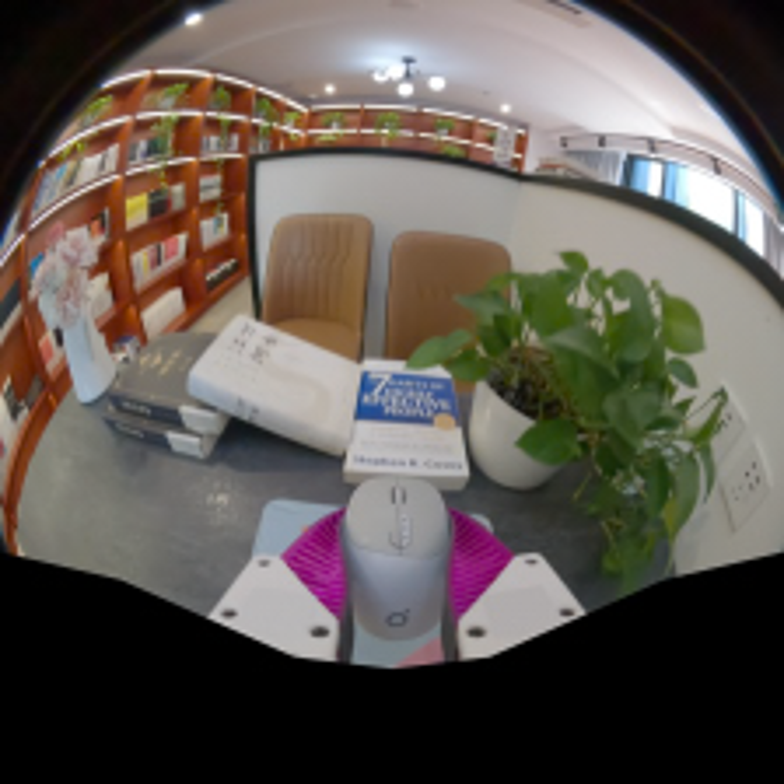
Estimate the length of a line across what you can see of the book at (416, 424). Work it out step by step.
Real span ≈ 13.3 cm
Opposite edges: (355, 420), (459, 428)
Span in the image = √((459 - 355)² + (428 - 420)²) = 104 px
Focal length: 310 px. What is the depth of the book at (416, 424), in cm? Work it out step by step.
Depth = focal length · real span / span in the image = 310 · 13.3 / 104 = 39.6 cm
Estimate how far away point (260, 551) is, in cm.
26.0
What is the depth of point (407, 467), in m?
0.331
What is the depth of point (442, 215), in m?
1.070
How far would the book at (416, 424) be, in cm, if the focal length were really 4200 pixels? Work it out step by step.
Depth = focal length · real span / span in the image = 4200 · 13.3 / 104 = 537.1 cm
